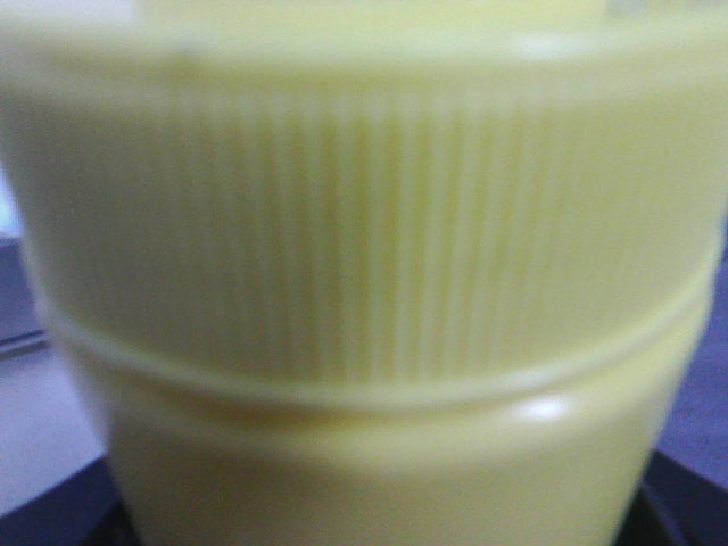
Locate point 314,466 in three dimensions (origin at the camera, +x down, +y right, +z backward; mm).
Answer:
(28, -6, -76)

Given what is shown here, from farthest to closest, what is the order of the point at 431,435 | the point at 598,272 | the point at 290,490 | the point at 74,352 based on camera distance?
the point at 598,272 → the point at 74,352 → the point at 431,435 → the point at 290,490

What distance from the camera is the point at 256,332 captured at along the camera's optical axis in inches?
4.71

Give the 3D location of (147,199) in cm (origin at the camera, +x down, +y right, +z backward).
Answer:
(-1.3, -4.6, -12.0)

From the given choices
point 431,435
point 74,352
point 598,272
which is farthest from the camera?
point 598,272

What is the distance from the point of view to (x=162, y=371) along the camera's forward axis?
0.418 ft

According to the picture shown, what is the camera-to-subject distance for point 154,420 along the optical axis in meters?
0.12

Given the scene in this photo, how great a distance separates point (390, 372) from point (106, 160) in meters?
0.08

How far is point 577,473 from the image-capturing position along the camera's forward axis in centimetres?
7.4

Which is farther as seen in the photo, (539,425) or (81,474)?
(539,425)

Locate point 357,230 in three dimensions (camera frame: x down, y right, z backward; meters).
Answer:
(-0.006, -0.001, -0.115)

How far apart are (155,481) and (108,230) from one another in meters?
0.06

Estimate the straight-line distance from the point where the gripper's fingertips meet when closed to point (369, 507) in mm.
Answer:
22

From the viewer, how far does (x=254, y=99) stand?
0.12m

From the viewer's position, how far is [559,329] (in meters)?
0.16

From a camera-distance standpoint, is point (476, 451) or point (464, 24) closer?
point (476, 451)

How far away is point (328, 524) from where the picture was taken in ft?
0.24

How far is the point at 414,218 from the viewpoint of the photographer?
0.381ft

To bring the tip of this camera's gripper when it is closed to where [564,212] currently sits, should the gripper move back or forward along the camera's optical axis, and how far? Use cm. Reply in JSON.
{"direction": "forward", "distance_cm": 1.9}

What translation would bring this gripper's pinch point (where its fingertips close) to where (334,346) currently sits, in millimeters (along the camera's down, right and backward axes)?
(-14, -8, -2)

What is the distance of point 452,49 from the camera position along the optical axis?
135 mm

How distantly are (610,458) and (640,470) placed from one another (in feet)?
0.04

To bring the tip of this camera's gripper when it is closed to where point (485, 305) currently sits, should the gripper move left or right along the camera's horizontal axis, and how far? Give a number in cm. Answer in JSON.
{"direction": "right", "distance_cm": 2.5}

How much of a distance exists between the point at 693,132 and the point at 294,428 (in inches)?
7.46

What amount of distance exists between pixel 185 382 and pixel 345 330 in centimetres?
3.8

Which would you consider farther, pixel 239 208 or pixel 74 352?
pixel 74 352

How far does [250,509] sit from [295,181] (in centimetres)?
6.5
